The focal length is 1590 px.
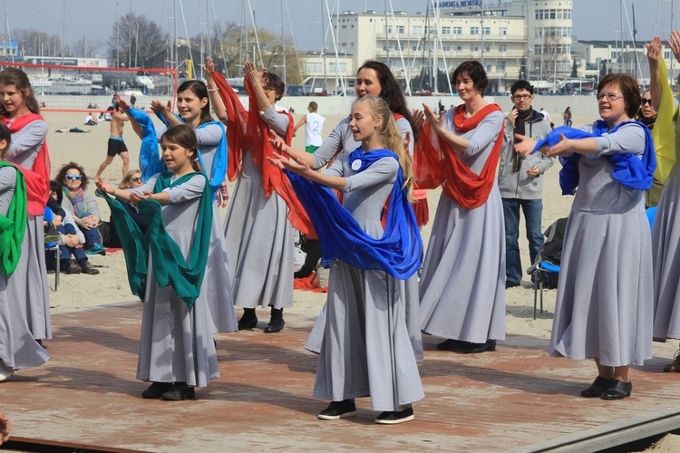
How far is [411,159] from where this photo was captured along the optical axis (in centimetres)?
928

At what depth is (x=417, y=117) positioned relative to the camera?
11.0 meters

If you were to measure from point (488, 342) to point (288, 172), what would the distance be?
158 inches

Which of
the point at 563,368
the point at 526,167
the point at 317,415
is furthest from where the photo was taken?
the point at 526,167

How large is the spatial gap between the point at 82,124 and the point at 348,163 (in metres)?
60.3

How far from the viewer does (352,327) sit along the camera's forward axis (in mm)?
8696

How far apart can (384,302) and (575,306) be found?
5.38ft

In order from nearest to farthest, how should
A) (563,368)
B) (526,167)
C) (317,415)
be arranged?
1. (317,415)
2. (563,368)
3. (526,167)

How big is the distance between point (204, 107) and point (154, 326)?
103 inches

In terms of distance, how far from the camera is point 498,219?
12067 millimetres

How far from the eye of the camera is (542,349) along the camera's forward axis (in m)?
12.3

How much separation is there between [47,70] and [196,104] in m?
39.1

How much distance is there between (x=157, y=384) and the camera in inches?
376

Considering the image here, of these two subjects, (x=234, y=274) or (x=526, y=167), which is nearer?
(x=234, y=274)

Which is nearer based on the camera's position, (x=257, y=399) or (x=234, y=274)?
(x=257, y=399)

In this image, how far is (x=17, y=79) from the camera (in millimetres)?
11098

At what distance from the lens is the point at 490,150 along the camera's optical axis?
39.0 ft

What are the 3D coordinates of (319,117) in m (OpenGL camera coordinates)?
(-0.41, 2.21, -32.19)

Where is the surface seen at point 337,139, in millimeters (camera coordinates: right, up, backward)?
(-15, 567, -10411)

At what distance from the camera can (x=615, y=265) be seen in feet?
31.6

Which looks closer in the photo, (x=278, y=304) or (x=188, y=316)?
(x=188, y=316)

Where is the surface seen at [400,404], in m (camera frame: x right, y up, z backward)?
(0.32, -0.96, -8.55)

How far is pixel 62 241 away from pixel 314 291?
2.98 metres
